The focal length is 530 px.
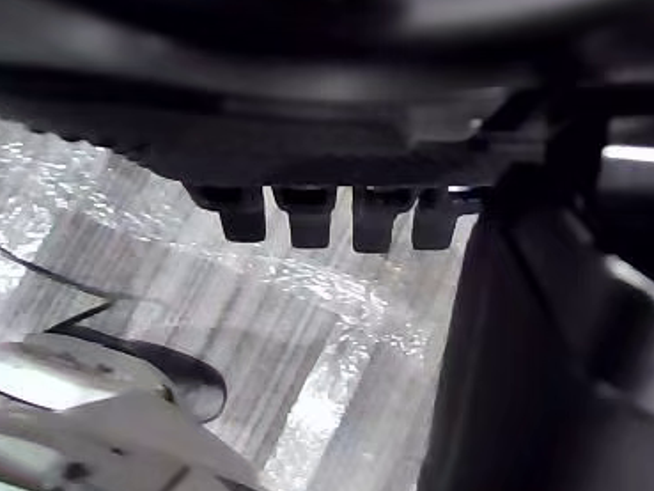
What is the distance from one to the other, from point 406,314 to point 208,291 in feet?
0.795

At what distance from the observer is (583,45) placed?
0.158 ft

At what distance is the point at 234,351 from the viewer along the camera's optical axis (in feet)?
2.007

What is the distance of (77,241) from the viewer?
1.956 feet

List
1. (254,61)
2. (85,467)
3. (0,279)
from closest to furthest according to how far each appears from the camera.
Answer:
(254,61)
(85,467)
(0,279)

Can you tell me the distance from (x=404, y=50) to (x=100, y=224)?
610 mm

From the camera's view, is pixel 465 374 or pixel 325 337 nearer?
pixel 465 374

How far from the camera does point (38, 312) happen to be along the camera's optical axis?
58.3cm

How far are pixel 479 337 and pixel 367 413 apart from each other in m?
0.615

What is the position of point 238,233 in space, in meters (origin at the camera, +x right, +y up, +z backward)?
(-0.019, 0.003, -0.118)

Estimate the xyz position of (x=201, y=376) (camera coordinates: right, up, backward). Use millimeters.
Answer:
(-118, -124, -494)

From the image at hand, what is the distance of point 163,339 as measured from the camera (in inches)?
23.53

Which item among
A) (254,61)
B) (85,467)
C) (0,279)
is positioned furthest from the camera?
(0,279)

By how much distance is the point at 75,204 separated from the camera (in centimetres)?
59.9

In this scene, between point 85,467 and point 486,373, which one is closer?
point 486,373

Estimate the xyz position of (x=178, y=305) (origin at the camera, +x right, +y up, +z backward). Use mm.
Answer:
(-169, -70, -606)

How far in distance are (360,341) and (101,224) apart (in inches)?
12.84

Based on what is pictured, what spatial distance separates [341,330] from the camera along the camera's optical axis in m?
0.640

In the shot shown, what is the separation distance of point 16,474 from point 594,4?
118 millimetres

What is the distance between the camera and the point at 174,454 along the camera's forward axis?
0.130 metres

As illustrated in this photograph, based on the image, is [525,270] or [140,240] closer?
[525,270]

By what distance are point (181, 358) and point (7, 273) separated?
250 mm

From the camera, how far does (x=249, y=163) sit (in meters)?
0.073
